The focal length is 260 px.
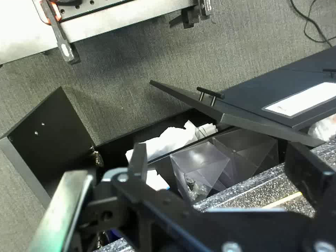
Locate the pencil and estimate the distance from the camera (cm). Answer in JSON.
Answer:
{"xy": [285, 200], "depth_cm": 55.9}

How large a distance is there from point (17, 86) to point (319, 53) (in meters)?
1.591

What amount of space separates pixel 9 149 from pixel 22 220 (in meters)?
1.077

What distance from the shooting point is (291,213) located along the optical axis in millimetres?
94

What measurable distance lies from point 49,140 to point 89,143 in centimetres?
52.9

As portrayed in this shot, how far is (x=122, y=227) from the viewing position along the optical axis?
0.113 meters

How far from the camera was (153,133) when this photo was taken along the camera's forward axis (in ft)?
4.229

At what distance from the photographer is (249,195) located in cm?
53.5

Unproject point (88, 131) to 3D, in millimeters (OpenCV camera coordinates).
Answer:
(-396, 27, 1281)

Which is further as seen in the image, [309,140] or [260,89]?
[260,89]

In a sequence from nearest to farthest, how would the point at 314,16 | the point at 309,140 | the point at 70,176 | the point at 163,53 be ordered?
the point at 70,176 < the point at 309,140 < the point at 163,53 < the point at 314,16

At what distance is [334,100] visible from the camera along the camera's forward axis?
2.775ft

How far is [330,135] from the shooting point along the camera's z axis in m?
0.799

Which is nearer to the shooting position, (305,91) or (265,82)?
(305,91)

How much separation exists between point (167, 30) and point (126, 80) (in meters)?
0.322

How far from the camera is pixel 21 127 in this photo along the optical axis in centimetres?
51.4

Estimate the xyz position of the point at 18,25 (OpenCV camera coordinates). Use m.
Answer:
(-0.254, -0.171, 0.443)

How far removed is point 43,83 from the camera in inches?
46.35
